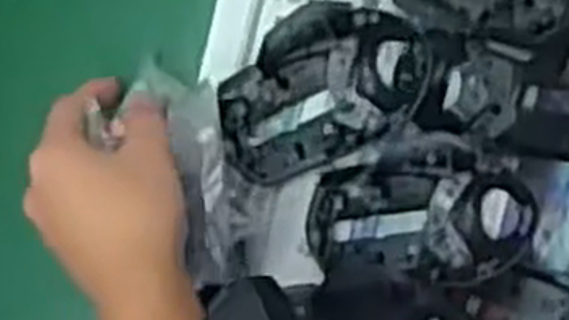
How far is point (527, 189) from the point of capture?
64.7 cm

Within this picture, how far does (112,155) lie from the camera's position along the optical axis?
2.021 ft

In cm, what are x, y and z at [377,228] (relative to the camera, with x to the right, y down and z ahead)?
(5.0, 3.6, 66.0)

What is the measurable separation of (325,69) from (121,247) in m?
0.153

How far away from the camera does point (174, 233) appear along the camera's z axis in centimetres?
59.0

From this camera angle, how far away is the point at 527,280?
63.9cm

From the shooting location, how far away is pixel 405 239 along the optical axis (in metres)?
0.657

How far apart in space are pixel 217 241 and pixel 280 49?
105 mm

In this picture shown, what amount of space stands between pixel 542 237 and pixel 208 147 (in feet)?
0.605

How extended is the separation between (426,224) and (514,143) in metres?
0.064

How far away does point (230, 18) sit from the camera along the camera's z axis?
67.2 cm

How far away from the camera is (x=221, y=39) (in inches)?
26.45

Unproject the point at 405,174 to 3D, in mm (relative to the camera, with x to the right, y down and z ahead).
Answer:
(63, 8, 651)

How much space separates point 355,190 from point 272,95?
0.067 metres

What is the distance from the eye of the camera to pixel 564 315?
624 mm

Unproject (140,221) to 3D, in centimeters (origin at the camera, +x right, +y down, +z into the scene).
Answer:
(-6.7, 2.9, 58.0)

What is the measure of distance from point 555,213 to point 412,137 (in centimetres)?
8.6

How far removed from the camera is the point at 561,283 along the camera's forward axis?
636 mm
